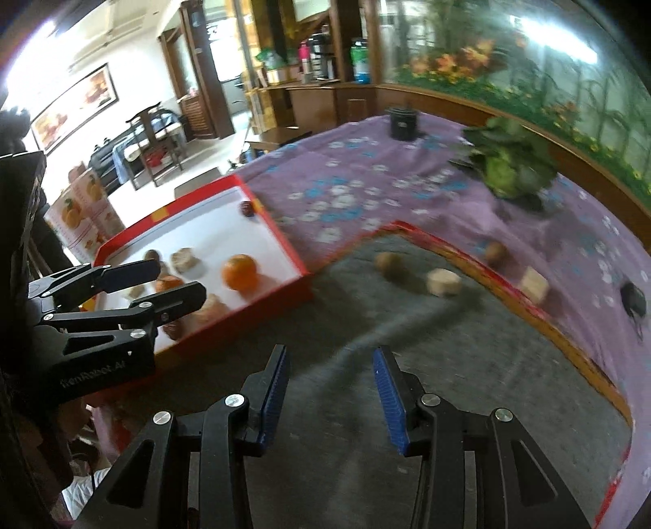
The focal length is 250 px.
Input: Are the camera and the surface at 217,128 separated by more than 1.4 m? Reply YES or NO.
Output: YES
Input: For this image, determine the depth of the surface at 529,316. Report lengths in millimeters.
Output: 171 mm
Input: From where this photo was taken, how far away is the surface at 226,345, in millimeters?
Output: 193 mm
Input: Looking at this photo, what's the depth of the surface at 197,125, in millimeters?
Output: 3092 mm
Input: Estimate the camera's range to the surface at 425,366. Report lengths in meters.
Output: 0.169 m
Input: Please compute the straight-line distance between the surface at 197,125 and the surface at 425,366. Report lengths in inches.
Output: 182.0 in
